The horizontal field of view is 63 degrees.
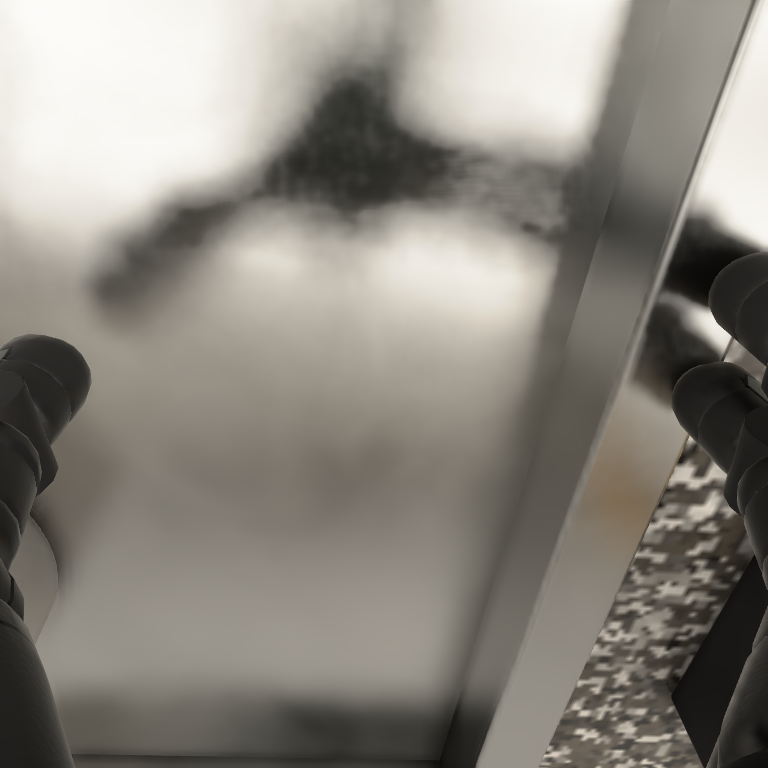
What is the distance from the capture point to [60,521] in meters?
0.184

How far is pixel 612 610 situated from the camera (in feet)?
0.710

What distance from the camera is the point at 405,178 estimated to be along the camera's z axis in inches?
5.43

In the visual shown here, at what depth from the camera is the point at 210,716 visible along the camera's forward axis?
237 mm

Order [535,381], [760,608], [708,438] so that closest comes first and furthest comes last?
[708,438] < [535,381] < [760,608]

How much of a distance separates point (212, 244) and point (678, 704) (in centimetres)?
23.3

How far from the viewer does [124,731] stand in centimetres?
23.9

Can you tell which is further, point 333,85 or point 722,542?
point 722,542

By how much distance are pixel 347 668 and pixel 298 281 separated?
0.485 feet

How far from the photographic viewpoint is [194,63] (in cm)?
12.4

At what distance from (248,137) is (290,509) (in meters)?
0.104

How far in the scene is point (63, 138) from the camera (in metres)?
0.130

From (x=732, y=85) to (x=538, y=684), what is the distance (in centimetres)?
16.1

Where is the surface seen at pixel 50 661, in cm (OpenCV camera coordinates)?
(-11.4, 9.5, 21.6)

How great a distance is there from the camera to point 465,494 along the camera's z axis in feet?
0.610

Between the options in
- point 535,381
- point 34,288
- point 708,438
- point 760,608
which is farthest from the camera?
point 760,608

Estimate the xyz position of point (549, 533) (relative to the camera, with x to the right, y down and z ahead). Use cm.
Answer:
(4.3, 3.9, 16.2)

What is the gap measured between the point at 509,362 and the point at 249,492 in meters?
0.082

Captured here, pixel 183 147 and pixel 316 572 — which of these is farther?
pixel 316 572

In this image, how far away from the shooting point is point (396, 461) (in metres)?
0.178

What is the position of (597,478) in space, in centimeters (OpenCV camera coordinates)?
(4.9, 2.2, 14.6)

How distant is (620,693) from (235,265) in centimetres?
21.5

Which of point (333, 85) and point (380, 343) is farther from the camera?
point (380, 343)
